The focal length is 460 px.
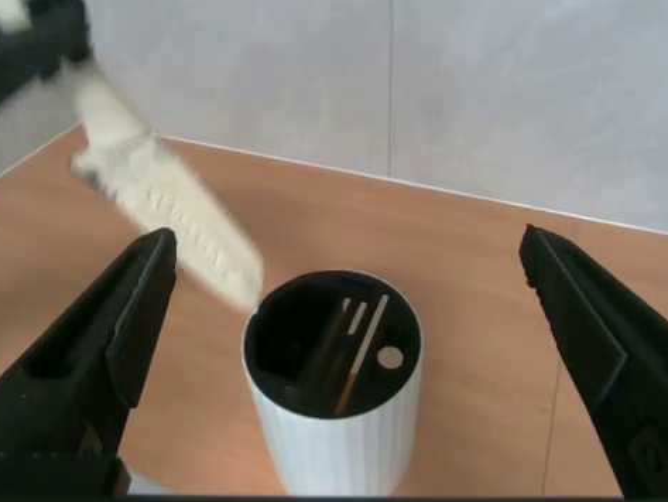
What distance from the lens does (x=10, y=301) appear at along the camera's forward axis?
0.736 meters

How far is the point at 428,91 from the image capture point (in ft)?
2.278

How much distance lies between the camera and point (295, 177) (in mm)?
881

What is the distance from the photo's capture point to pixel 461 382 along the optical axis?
0.565 meters

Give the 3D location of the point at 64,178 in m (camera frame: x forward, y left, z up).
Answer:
(1.022, 0.619, 0.165)

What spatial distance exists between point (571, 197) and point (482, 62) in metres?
0.250

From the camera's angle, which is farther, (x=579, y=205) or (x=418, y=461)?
(x=579, y=205)

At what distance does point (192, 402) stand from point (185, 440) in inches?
1.98

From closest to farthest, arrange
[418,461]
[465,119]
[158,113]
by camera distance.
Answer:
[418,461]
[465,119]
[158,113]

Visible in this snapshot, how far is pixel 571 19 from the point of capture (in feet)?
1.834

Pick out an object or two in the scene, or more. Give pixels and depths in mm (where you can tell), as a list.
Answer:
- knife blade (173,209)
- holder (334,400): 347 mm

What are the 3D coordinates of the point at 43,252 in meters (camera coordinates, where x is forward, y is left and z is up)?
(0.829, 0.543, -0.003)

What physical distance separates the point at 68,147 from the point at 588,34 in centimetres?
104.6

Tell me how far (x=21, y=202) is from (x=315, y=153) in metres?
0.655

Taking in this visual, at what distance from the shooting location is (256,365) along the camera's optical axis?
36.9 centimetres

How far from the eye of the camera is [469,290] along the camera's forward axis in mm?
669

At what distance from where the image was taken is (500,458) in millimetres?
497

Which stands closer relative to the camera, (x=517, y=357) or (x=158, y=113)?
(x=517, y=357)
